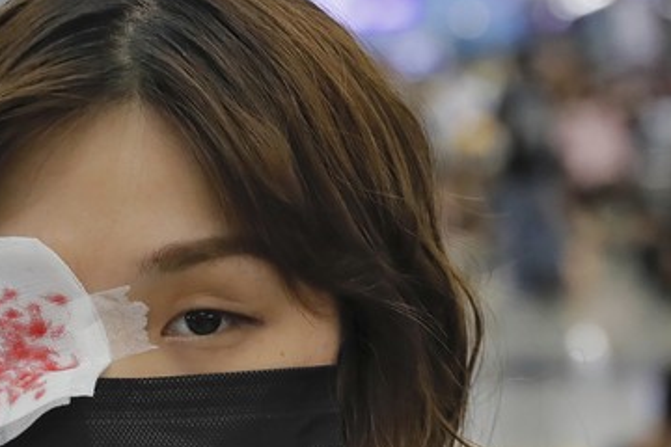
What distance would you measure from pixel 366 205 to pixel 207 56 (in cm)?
15

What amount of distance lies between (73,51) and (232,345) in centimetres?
23

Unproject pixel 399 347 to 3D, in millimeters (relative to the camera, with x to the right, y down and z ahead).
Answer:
(47, 92, 1311)

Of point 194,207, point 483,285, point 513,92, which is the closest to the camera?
point 194,207

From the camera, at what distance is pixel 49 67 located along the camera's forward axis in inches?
48.3

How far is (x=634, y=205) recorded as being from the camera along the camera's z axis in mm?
15909

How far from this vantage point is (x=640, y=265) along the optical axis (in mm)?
15278

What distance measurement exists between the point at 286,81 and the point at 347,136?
6 cm

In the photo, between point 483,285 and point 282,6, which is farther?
point 483,285

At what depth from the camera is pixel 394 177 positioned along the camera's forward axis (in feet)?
4.24

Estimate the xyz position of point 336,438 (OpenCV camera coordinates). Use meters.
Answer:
(0.00, 0.16, 1.28)

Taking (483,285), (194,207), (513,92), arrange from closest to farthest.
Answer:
1. (194,207)
2. (483,285)
3. (513,92)

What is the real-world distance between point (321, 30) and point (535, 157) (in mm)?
11582

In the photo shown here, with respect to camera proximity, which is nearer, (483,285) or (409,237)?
(409,237)

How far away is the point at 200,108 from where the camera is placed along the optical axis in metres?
1.20

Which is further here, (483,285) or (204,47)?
(483,285)

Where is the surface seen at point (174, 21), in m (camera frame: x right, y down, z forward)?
(-0.11, -0.14, 1.24)

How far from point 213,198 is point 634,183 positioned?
15.2m

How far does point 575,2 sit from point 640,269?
7.97m

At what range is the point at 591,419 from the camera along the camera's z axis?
30.4ft

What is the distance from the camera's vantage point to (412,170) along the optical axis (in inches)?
52.0

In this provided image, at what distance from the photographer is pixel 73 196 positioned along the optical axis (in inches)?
48.1

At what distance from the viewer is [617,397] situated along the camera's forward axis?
9.91m
